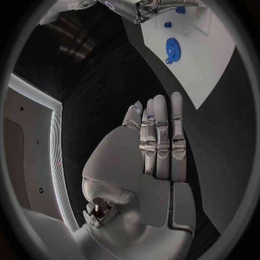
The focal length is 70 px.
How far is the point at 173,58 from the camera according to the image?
0.15 metres

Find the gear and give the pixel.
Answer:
[173,50]

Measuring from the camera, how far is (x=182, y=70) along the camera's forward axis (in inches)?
6.23
